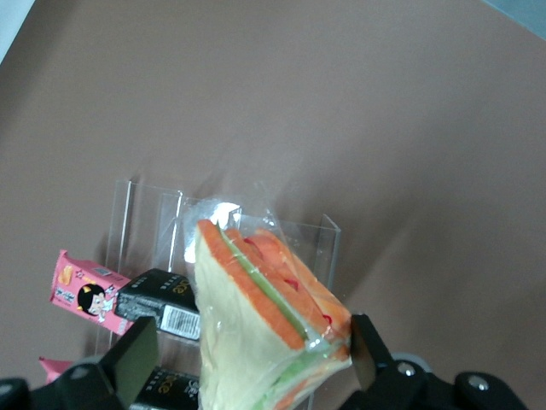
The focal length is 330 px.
Quick one: depth of the surface at [38, 259], in cm? Leave out the unit. 42
Quick one: depth of the surface at [21, 160], in cm? Leave out the unit. 41
Quick one: depth of the surface at [55, 365], in cm? Leave out the unit. 36
Quick one: depth of the surface at [118, 225], in cm? Leave out the unit. 40
Quick one: depth of the surface at [176, 395], in cm? Leave out the unit. 27
Quick one: depth of the surface at [467, 64], in cm? Leave out the unit. 35
How far does the surface at [363, 386] lie from the point of view of this shot, in cm? Leave out the unit. 12
